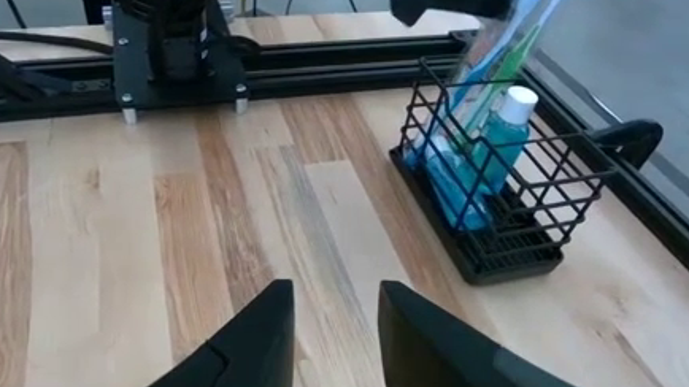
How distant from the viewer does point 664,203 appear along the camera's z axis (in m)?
0.469

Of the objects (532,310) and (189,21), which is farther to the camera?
(189,21)

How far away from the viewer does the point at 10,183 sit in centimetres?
39.1

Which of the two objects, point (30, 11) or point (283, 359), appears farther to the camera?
point (30, 11)

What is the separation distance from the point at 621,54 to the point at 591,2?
0.649 metres

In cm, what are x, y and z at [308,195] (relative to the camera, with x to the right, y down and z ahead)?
(-3.1, 0.2, 43.4)

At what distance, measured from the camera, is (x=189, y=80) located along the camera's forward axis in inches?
19.07

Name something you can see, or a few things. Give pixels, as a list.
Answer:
- basket [497, 180]

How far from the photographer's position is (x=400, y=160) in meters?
0.470

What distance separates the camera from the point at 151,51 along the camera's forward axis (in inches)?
18.40

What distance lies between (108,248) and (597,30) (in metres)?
3.197

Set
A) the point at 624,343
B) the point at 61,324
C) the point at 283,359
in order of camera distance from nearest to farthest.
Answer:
the point at 283,359 < the point at 61,324 < the point at 624,343

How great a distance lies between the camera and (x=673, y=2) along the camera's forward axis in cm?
342.3

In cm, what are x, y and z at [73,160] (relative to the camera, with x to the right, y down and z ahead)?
(-23.4, -2.9, 42.1)

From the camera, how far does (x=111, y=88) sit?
47.2cm

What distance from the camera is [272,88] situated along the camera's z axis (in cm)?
52.7

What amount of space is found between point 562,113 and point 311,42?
11.32 inches

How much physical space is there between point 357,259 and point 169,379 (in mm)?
333
